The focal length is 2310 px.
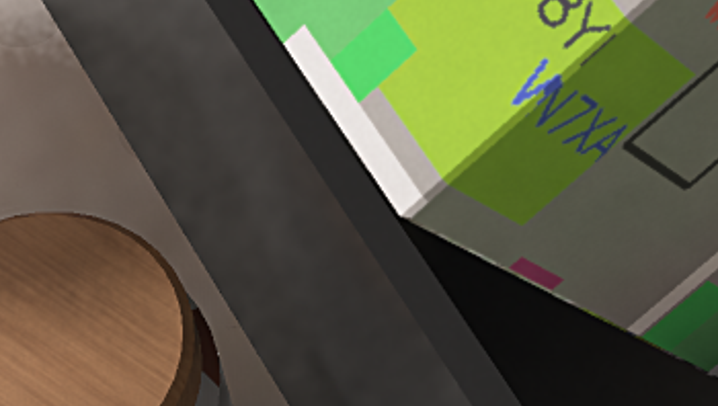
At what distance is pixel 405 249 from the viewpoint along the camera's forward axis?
0.367m

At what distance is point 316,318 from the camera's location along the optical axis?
1.464ft

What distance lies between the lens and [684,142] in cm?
31.6

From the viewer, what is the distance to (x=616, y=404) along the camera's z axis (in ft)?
1.750

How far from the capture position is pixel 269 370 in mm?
544
